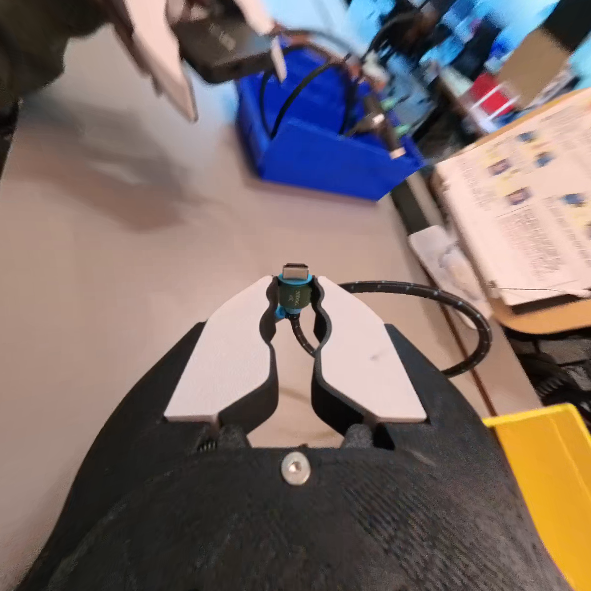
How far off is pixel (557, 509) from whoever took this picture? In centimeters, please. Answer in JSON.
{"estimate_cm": 30.4}

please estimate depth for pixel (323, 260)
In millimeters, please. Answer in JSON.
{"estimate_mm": 374}

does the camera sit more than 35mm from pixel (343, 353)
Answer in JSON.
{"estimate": true}

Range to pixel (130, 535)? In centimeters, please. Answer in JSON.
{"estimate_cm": 4.2}

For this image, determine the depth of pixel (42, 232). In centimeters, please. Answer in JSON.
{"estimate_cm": 22.4}

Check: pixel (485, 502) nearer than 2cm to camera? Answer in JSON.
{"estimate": false}

